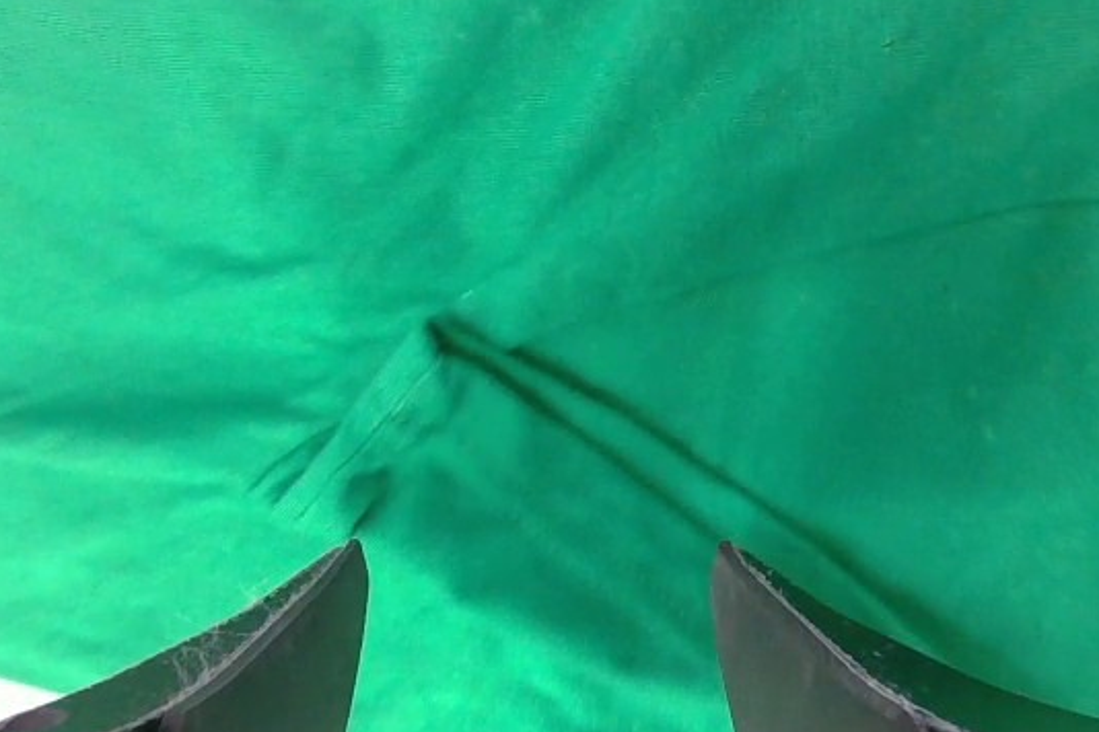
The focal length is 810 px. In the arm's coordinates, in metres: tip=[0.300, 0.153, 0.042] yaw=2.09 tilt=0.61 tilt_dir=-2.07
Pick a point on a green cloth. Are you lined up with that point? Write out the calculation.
Green cloth: pixel (544, 280)
Going straight down, the gripper lands at: (573, 522)
Error right in the picture ≈ -0.005 m
Error up in the picture ≈ 0.050 m
Picture right, in the arm's axes = (cos(yaw), sin(yaw)) = (cos(2.09), sin(2.09)) = (-0.496, 0.868)
Picture up, in the arm's axes = (-sin(yaw), cos(yaw)) = (-0.868, -0.496)
Move = error right × picture right + error up × picture up = -0.005 × (-0.496, 0.868) + 0.050 × (-0.868, -0.496) = (-0.041, -0.029) m
New position = tip + move = (0.300, 0.153) + (-0.041, -0.029) = (0.259, 0.124) m
Distance to move = √((-0.041)² + (-0.029)²) = 0.050 m
Lined up (within 0.02 m)? 0.050 ≥ 0.02, so no
